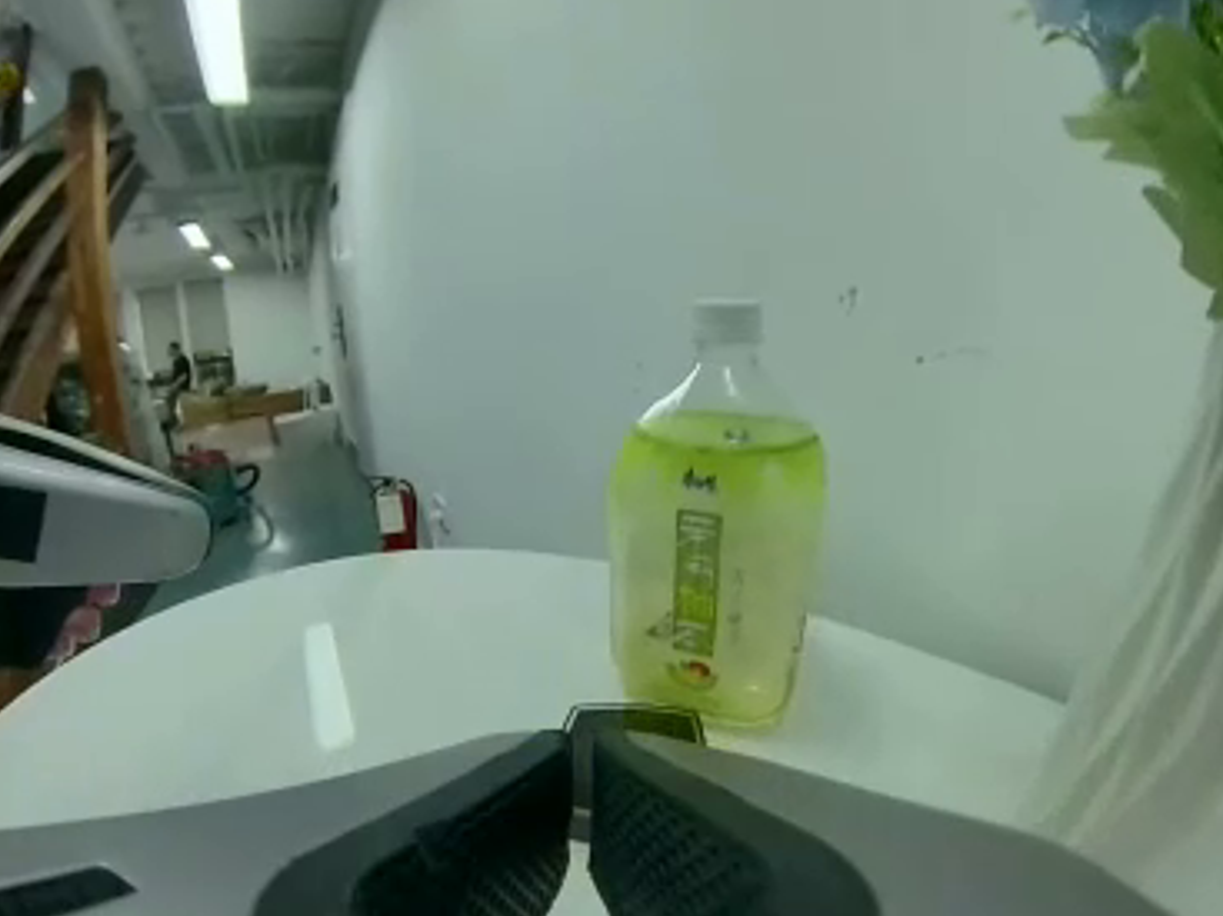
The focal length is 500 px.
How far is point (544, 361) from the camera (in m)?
0.722
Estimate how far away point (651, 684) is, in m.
0.247
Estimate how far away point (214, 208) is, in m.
3.127
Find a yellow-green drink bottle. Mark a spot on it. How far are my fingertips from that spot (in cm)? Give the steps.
Where the fingertips would meet: at (555, 724), depth ≈ 10.7 cm
Yellow-green drink bottle: at (721, 544), depth ≈ 20.4 cm
Ahead = object depth − fingertip depth = 20.4 − 10.7 = 9.7 cm
Right of the fingertips ≈ 6.3 cm
Down from the fingertips ≈ -2.9 cm
Straight-line distance = √(ahead² + right² + down²) = √(9.7² + 6.3² + (-2.9)²) = 11.9 cm
